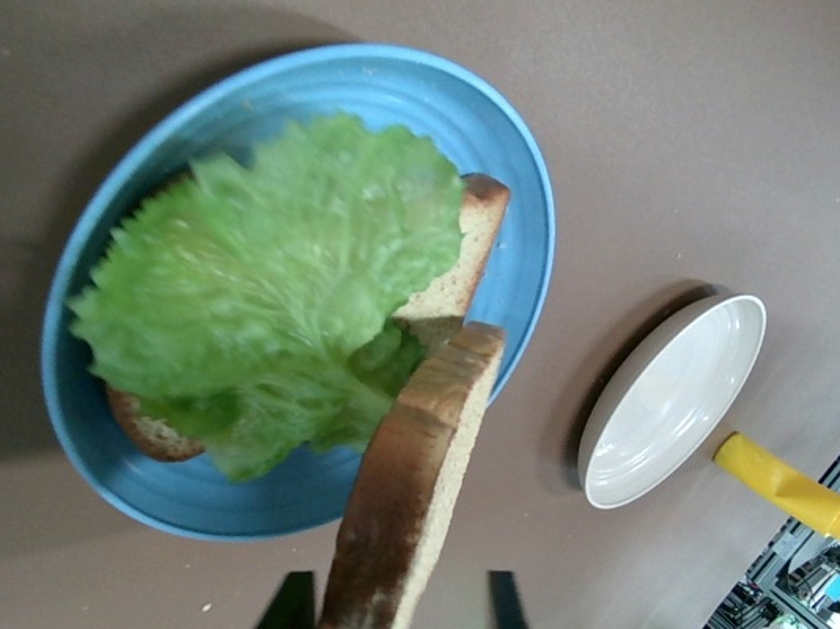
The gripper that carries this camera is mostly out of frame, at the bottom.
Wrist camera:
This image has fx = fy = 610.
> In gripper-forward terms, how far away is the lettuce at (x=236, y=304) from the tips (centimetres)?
Approx. 1.2 centimetres.
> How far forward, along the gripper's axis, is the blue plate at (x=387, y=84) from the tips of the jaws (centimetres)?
Approx. 4.5 centimetres.
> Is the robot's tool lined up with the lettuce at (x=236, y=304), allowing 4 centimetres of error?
Nope
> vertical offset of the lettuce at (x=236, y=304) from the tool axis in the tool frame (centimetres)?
Go 8.1 centimetres up.
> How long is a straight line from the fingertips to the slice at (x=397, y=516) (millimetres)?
Around 45 millimetres to the slice at (x=397, y=516).
